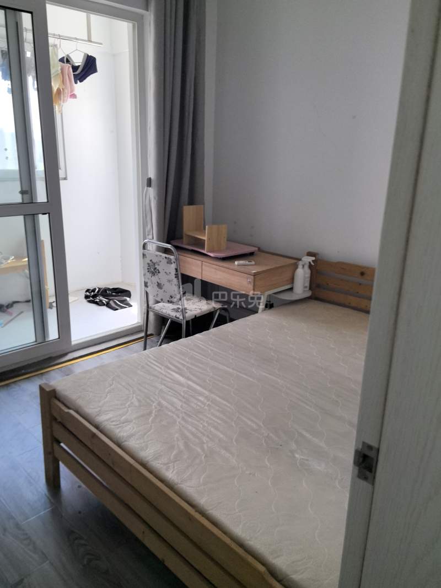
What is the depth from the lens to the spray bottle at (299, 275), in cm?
319.4
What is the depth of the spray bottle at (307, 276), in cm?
327.6
